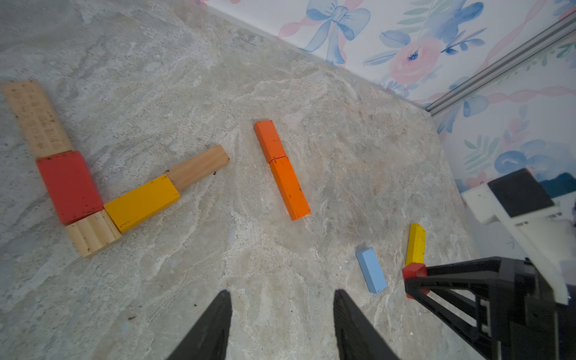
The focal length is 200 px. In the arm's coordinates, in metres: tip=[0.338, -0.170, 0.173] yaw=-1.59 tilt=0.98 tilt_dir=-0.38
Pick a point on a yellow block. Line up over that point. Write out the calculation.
Yellow block: pixel (142, 202)
Spot straight below the gripper: (217, 287)
Error right in the image ≈ -0.087 m
Error up in the image ≈ 0.073 m
Image right, in the arm's axes = (cos(yaw), sin(yaw)) = (cos(-1.59), sin(-1.59)) = (-0.019, -1.000)
Image up, in the arm's axes = (-sin(yaw), cos(yaw)) = (1.000, -0.019)
Move = error right * image right + error up * image up = -0.087 * (-0.019, -1.000) + 0.073 * (1.000, -0.019) = (0.075, 0.086) m
Goal = tip + move = (0.338, -0.170) + (0.075, 0.086) = (0.413, -0.084) m
Distance to move = sqrt(0.075^2 + 0.086^2) = 0.114 m
Lined up before the move (within 0.02 m)? 0.114 >= 0.02, so no
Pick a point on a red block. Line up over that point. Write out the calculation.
Red block: pixel (68, 186)
Spot straight below the gripper: (217, 287)
Error right in the image ≈ -0.145 m
Error up in the image ≈ 0.078 m
Image right, in the arm's axes = (cos(yaw), sin(yaw)) = (cos(-1.59), sin(-1.59)) = (-0.019, -1.000)
Image up, in the arm's axes = (-sin(yaw), cos(yaw)) = (1.000, -0.019)
Move = error right * image right + error up * image up = -0.145 * (-0.019, -1.000) + 0.078 * (1.000, -0.019) = (0.081, 0.144) m
Goal = tip + move = (0.338, -0.170) + (0.081, 0.144) = (0.419, -0.026) m
Distance to move = sqrt(0.081^2 + 0.144^2) = 0.165 m
Lined up before the move (within 0.02 m)? 0.165 >= 0.02, so no
